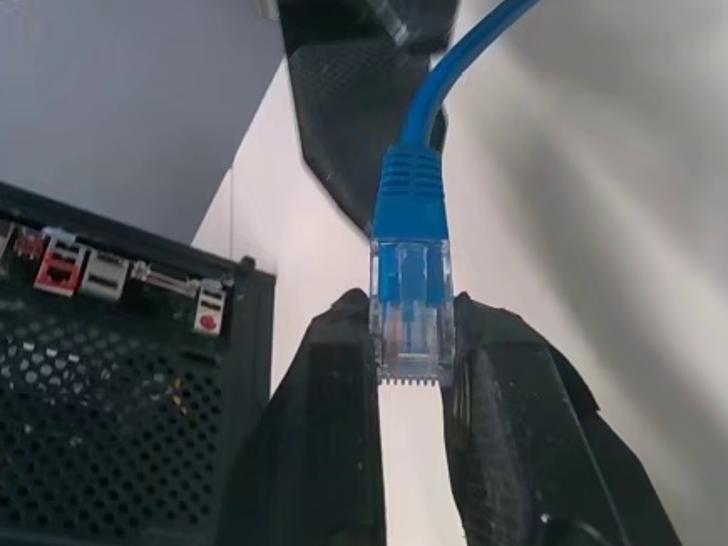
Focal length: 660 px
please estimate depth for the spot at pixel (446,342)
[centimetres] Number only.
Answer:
8.2
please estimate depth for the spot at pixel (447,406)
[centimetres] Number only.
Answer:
8.6
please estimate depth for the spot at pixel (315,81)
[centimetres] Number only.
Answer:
10.1
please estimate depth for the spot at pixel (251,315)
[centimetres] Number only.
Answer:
38.1
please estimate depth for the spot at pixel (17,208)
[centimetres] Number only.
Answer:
34.1
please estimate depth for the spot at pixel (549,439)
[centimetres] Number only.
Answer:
6.6
